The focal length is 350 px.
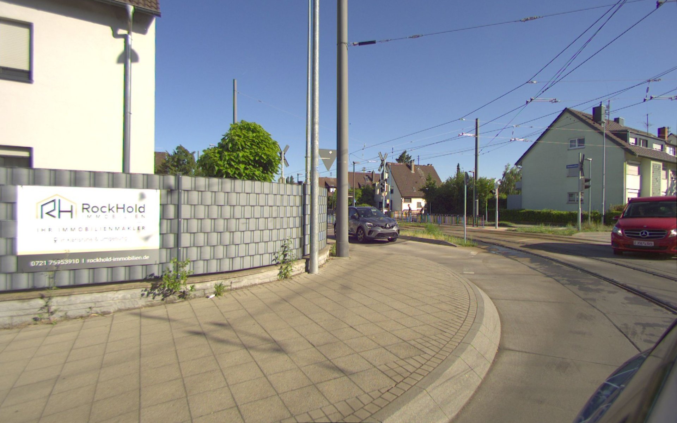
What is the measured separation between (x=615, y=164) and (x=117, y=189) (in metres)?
41.7

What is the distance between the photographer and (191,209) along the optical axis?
5119 millimetres

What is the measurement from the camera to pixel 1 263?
4081 millimetres

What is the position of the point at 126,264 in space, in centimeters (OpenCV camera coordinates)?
(-279, 73, 469)

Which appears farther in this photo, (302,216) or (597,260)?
(597,260)

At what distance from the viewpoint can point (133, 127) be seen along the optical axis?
31.6 ft

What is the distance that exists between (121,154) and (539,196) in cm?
4212

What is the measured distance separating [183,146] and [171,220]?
5134 cm

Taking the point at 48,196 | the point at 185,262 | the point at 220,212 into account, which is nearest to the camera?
the point at 48,196

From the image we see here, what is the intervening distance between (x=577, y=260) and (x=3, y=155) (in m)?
15.1

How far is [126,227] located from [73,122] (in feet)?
20.6

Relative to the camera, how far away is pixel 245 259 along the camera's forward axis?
5.71 m

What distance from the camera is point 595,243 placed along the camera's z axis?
46.6ft

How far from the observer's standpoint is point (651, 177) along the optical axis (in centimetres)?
3451

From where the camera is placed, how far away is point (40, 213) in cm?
425

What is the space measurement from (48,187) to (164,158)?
51784 millimetres

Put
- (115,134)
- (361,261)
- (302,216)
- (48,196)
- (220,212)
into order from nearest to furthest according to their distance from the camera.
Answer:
(48,196), (220,212), (302,216), (361,261), (115,134)

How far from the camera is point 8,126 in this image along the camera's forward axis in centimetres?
838

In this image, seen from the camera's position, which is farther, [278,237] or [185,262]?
[278,237]

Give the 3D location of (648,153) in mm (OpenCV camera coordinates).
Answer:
(29927, -4988, 33293)

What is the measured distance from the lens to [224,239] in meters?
5.45

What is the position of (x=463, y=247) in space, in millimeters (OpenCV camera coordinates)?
(4855, 1447, 13098)

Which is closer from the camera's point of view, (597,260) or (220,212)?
(220,212)
